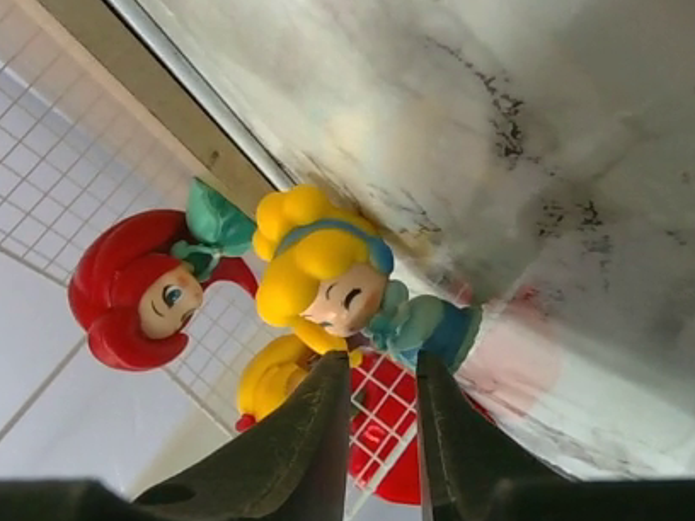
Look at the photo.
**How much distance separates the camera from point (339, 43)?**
Approx. 8.6 centimetres.

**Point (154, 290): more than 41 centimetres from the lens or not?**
No.

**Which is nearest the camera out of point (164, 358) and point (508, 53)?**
Point (508, 53).

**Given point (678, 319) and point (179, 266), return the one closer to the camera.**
Point (678, 319).

